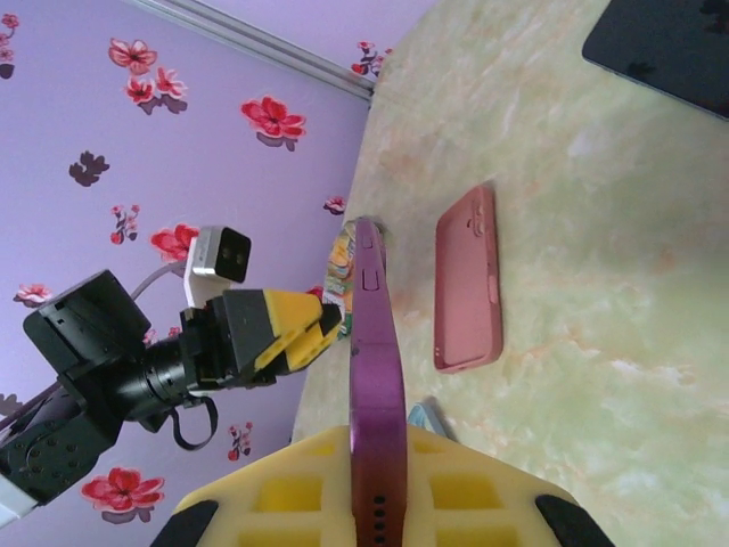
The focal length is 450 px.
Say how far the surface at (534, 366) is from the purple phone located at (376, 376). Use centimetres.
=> 24.0 centimeters
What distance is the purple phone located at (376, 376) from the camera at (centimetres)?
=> 6.9 centimeters
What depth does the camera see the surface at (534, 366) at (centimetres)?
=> 28.1 centimeters
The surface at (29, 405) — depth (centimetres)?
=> 35.7 centimeters
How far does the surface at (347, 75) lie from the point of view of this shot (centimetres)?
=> 82.8 centimeters
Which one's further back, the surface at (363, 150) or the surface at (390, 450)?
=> the surface at (363, 150)
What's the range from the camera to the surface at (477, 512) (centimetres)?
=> 6.0 centimeters
